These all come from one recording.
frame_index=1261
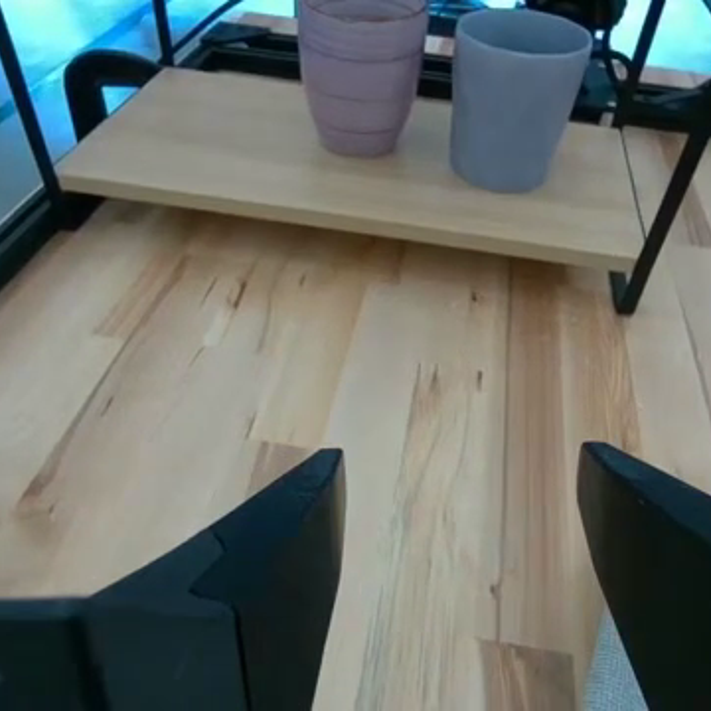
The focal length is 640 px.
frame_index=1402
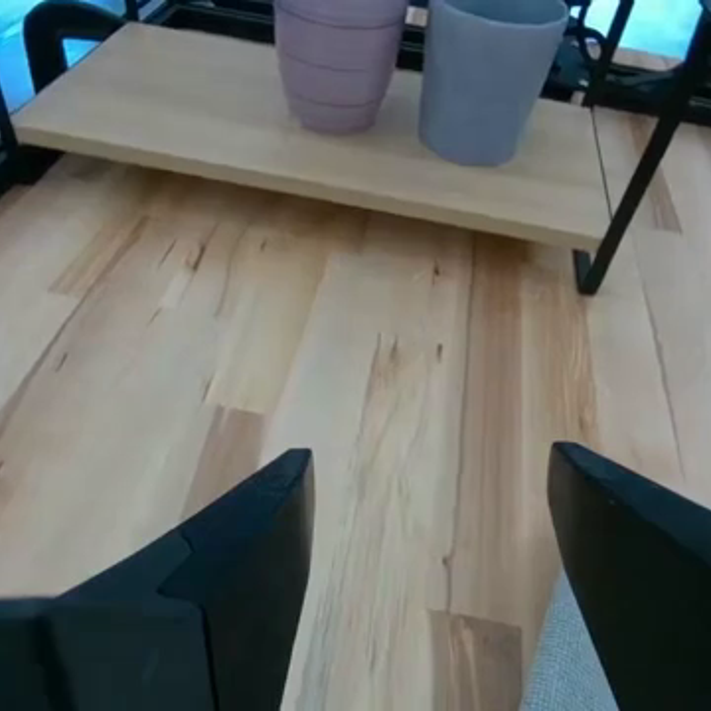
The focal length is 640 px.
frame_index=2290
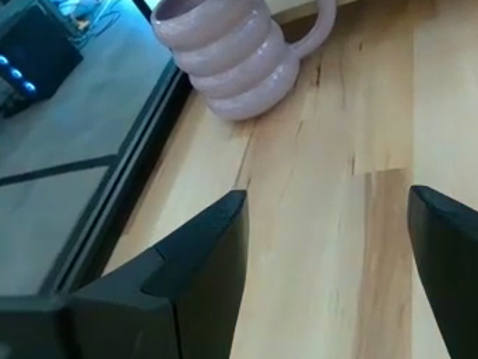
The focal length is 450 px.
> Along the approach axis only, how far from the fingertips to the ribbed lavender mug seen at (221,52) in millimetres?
235 mm.
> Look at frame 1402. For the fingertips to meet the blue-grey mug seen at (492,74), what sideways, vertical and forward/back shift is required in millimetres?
Right 64 mm, up 88 mm and forward 332 mm.
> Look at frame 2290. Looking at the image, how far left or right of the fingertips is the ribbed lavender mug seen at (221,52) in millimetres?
Left 57 mm.
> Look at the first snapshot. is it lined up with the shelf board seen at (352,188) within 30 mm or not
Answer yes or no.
No.
